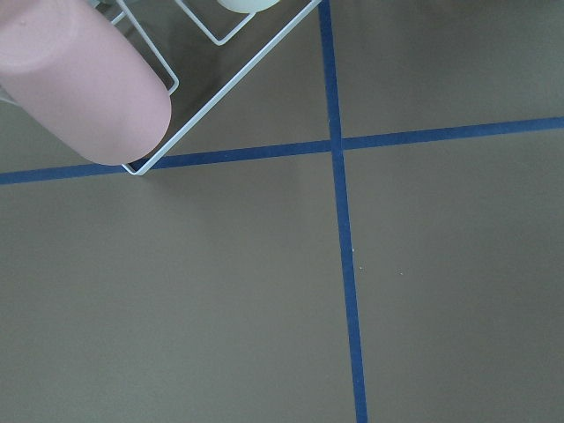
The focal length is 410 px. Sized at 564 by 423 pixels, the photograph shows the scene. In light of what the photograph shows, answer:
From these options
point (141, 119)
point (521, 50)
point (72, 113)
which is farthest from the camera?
point (521, 50)

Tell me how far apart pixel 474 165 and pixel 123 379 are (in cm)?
35.6

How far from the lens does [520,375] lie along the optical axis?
0.35 metres

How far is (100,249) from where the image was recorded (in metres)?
0.36

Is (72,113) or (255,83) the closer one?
(72,113)

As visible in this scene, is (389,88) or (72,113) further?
(389,88)

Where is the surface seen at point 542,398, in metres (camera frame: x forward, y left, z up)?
(0.355, -0.227, -0.161)

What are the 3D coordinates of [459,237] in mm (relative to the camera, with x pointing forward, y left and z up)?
(350, -151, -20)

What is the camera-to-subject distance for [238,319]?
1.172ft

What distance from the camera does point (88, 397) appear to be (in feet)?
1.19

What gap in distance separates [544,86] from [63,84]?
0.36 meters

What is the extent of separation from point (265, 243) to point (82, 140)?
0.17 meters

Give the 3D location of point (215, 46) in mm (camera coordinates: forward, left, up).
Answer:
(346, 57, 142)

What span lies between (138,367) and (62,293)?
0.09m

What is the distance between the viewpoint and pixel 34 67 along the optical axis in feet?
0.64

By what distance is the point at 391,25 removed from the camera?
0.34 metres

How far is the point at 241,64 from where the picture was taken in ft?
1.14

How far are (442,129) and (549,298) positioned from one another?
0.17 meters

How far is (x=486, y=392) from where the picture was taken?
0.36 m

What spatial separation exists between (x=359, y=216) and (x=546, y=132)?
17.3 cm

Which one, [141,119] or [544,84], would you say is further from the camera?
[544,84]

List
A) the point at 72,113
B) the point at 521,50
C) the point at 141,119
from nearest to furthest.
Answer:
1. the point at 72,113
2. the point at 141,119
3. the point at 521,50

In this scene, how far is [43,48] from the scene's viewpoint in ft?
0.64
